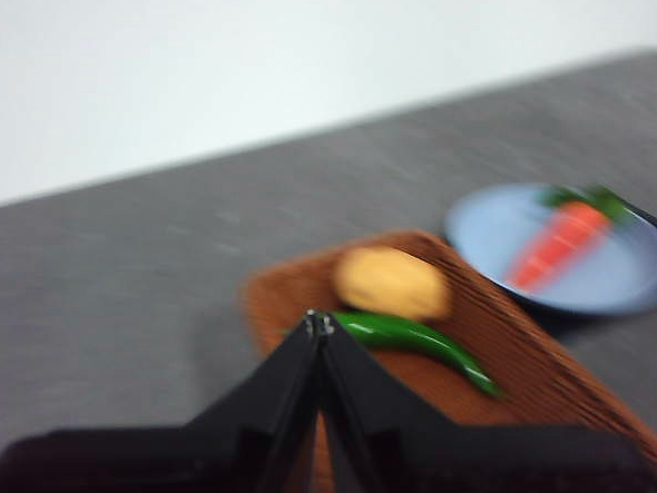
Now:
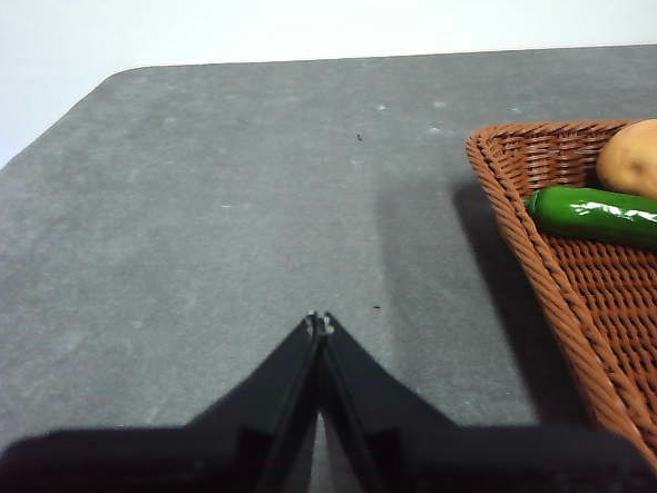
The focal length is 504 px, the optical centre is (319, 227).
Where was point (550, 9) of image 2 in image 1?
[304, 103]
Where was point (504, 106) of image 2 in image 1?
[280, 209]
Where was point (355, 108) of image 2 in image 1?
[154, 237]
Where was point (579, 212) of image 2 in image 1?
hidden
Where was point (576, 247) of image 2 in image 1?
hidden
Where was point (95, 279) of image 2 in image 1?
out of view
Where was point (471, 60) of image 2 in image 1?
[251, 158]
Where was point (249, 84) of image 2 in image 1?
[46, 226]
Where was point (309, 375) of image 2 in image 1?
on the gripper
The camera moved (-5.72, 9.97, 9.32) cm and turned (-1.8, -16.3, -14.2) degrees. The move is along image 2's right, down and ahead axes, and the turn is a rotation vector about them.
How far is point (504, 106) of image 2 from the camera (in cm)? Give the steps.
In image 1: (280, 209)
Lens distortion: small
Corrected for the turn = (280, 209) rotated by (1.8, 16.3, 14.2) degrees = (431, 201)
Parallax in y = 201 - 106 = 95 px
Pixels from centre = 201 - 227 = -26 px
Depth = (focal length × move down - pixels from centre × move ahead) / parallax = (504 × 9.97 - (-26) × 9.32) / 95 = (5024.88 - (-242.32)) / 95 = 5267.2 / 95 = 55.4 cm
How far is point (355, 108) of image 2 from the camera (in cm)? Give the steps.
In image 1: (154, 237)
Lens distortion: small
Corrected for the turn = (154, 237) rotated by (1.8, 16.3, 14.2) degrees = (306, 200)
Parallax in y = 200 - 108 = 92 px
Pixels from centre = 200 - 227 = -27 px
Depth = (focal length × move down - pixels from centre × move ahead) / parallax = (504 × 9.97 - (-27) × 9.32) / 92 = (5024.88 - (-251.64)) / 92 = 5276.52 / 92 = 57.4 cm
